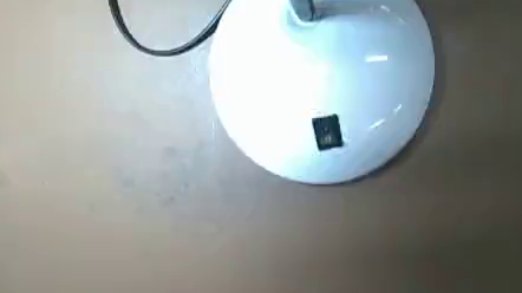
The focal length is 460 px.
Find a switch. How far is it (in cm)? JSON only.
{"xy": [327, 132], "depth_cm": 28.0}
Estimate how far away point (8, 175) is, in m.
0.326
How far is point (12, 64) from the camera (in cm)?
31.2
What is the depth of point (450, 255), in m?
0.299
